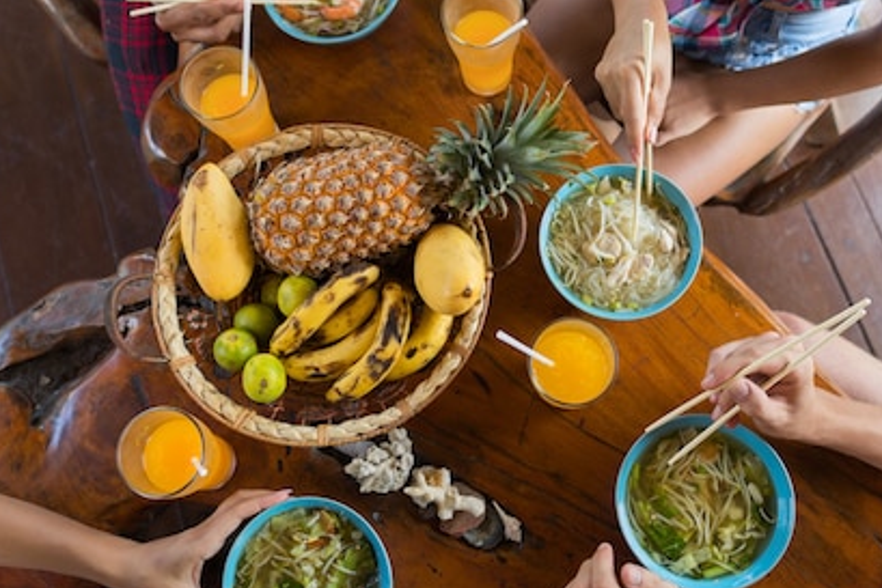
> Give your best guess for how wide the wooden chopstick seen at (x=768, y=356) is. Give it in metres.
I'd say 0.006 metres.
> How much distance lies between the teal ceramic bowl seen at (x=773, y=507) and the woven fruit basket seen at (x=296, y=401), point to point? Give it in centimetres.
Somewhere around 41.3 centimetres.
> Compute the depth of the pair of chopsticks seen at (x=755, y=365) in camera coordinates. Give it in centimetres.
That's 86.1 centimetres.
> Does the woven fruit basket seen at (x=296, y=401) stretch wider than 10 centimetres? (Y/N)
Y
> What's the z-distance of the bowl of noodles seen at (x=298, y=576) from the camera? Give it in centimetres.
89.8 centimetres or so.
